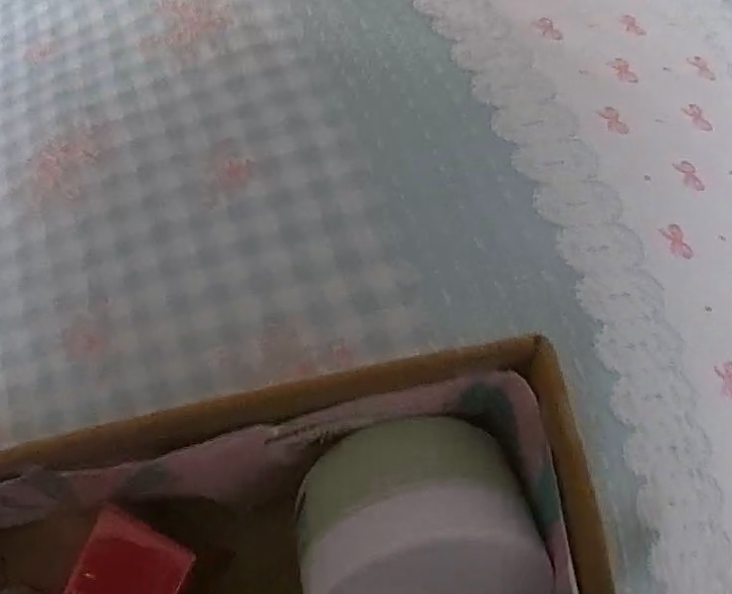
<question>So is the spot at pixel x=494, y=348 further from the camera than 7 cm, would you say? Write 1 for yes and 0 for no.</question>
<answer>1</answer>
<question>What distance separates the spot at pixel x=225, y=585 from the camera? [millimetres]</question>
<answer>197 mm</answer>
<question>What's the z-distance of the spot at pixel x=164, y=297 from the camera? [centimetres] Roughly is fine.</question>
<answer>24 cm</answer>
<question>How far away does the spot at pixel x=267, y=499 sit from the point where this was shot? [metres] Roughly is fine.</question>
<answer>0.20 m</answer>
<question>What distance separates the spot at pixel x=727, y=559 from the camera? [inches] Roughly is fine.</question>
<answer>7 in</answer>
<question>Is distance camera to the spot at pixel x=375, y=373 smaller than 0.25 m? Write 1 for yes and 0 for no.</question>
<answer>1</answer>
